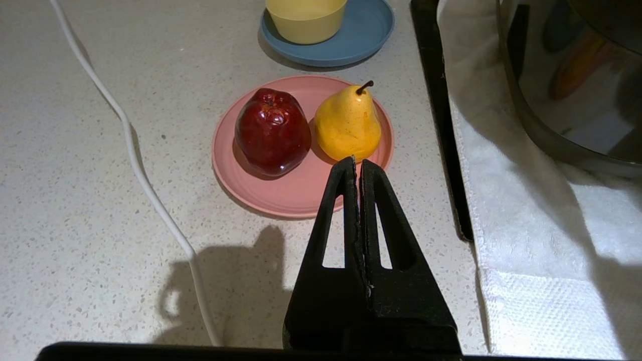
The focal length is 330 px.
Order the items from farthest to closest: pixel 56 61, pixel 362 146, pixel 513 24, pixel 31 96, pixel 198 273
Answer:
pixel 56 61 → pixel 31 96 → pixel 513 24 → pixel 362 146 → pixel 198 273

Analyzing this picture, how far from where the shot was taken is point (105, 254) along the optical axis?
1.019ft

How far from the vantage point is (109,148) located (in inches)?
14.89

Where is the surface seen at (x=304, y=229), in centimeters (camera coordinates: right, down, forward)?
(-1.7, 4.5, 32.0)

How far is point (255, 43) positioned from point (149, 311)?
0.376 m

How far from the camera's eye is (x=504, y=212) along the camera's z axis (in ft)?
1.028

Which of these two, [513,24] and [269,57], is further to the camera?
[269,57]

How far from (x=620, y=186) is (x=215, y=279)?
40.9cm

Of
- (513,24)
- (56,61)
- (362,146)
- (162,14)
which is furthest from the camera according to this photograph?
(162,14)

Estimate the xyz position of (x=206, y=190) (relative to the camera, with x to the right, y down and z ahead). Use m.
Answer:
(-0.123, 0.007, 0.345)

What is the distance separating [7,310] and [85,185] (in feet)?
0.432

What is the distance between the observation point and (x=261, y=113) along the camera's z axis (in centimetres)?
29.3

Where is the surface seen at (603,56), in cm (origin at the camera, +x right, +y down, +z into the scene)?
(21.0, -9.5, 23.9)

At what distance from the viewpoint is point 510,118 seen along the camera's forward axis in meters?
0.371

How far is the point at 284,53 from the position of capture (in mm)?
431

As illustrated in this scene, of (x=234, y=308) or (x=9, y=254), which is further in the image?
(x=9, y=254)

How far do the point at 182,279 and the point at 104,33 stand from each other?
42.8cm

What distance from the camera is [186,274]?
299 mm

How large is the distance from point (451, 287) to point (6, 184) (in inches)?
18.85

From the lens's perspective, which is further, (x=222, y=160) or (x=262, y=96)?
(x=222, y=160)

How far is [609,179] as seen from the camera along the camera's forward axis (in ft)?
1.074

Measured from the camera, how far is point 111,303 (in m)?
0.288

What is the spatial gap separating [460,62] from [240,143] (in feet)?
0.982
